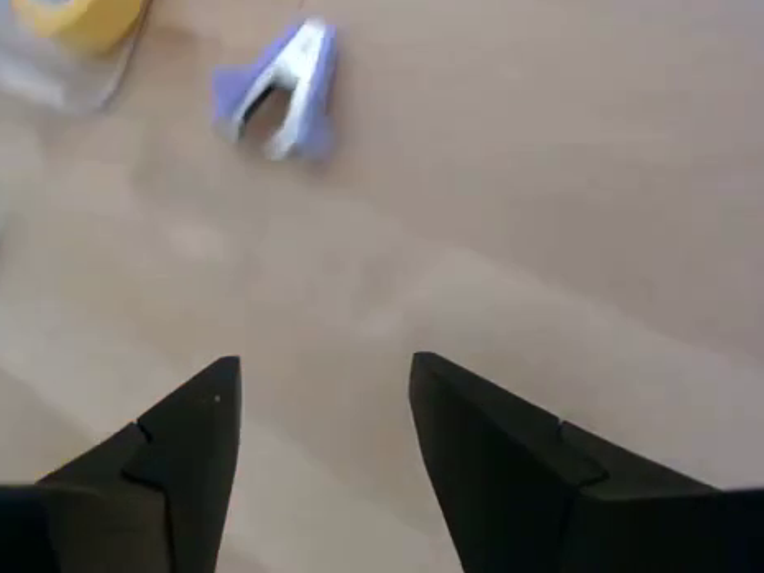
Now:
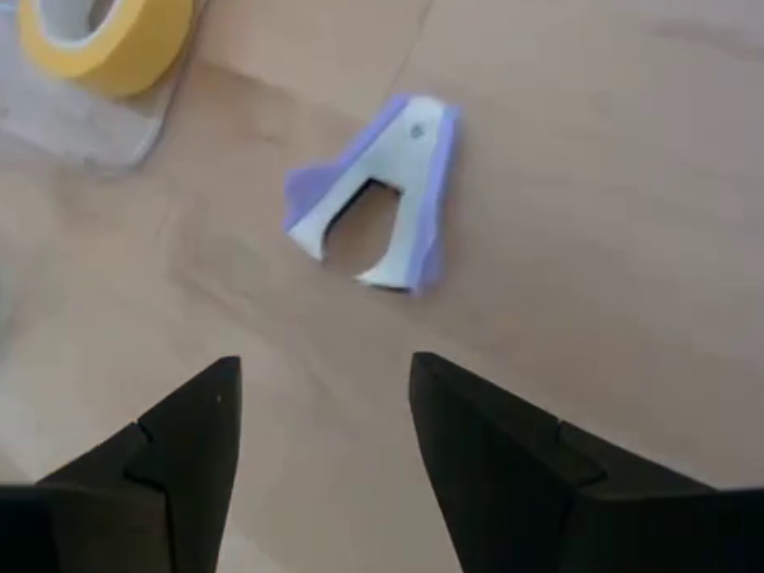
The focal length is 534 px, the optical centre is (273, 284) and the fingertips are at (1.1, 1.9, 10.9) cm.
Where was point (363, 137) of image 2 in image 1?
[269, 52]
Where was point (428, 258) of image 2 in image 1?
[313, 125]
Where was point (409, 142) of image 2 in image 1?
[301, 54]
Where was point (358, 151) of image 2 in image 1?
[265, 63]
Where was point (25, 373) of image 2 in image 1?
[12, 286]
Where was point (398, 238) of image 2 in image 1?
[291, 118]
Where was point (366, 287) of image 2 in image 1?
[275, 162]
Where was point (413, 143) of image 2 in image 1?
[304, 55]
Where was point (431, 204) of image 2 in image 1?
[315, 92]
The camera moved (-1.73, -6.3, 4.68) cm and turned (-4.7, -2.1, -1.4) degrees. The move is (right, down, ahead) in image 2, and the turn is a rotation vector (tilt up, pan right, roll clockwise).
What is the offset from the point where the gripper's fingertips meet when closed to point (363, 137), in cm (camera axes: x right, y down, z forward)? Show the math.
Match in image 1: (269, 52)
Lens distortion: small
Corrected for the turn = (269, 52) rotated by (4.7, 2.1, 1.4) degrees = (295, -2)
Disparity in y = -2 − 137 = -139 px
Pixels from centre = -2 − 284 = -286 px
Depth = (focal length × move down − pixels from centre × move ahead) / disparity = (534 × (-6.3) − (-286) × 4.68) / (-139) = (-3364.2 − (-1338.48)) / (-139) = -2025.72 / (-139) = 14.6 cm
Right of the camera = (x − centre x) × depth / focal length = (363 − 273) × 14.6 / 534 = 2.5 cm
Down from the camera = (y − centre y) × depth / focal length = (137 − 284) × 14.6 / 534 = -4.0 cm
From the fingertips = (right, down, depth) − fingertips = (2.5, -4.0, 14.6) − (1.1, 1.9, 10.9) = (1.4, -5.9, 3.7) cm
Between the fingers? no
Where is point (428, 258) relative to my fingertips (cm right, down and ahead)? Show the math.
Match in image 1: (313, 125)
Lens distortion: small
Corrected for the turn = (313, 125) rotated by (4.7, 2.1, 1.4) degrees = (339, 77)
Disparity in y = 77 − 258 = -181 px
Pixels from centre = 77 − 284 = -207 px
Depth = (focal length × move down − pixels from centre × move ahead) / disparity = (534 × (-6.3) − (-207) × 4.68) / (-181) = (-3364.2 − (-968.76)) / (-181) = -2395.44 / (-181) = 13.2 cm
Right of the camera = (x − centre x) × depth / focal length = (428 − 273) × 13.2 / 534 = 3.8 cm
Down from the camera = (y − centre y) × depth / focal length = (258 − 284) × 13.2 / 534 = -0.6 cm
From the fingertips = (right, down, depth) − fingertips = (3.8, -0.6, 13.2) − (1.1, 1.9, 10.9) = (2.7, -2.5, 2.3) cm
Between the fingers? no
